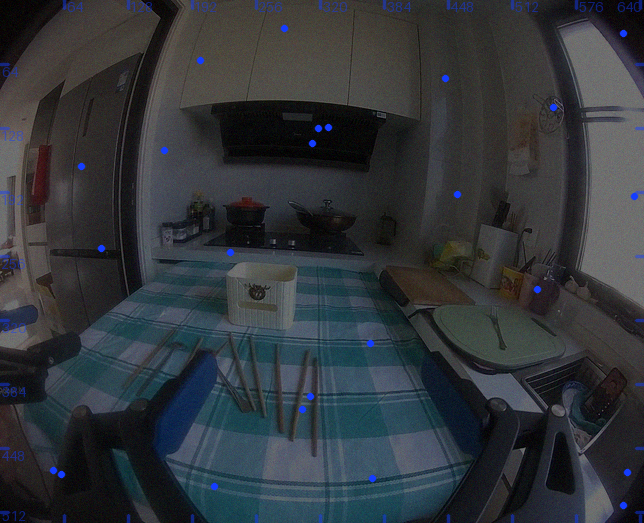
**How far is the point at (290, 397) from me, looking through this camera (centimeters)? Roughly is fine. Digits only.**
38

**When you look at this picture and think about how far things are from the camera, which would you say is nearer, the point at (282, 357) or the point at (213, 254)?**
point at (282, 357)

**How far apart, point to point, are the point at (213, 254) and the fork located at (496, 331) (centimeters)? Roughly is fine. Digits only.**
104

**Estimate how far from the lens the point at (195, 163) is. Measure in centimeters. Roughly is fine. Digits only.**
130

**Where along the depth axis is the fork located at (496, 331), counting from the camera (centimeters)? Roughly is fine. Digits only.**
47

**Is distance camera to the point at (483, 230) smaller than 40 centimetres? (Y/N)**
N

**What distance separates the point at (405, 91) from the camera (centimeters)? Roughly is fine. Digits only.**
94

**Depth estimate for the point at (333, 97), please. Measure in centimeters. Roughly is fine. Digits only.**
96

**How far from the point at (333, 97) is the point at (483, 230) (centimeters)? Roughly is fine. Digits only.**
92

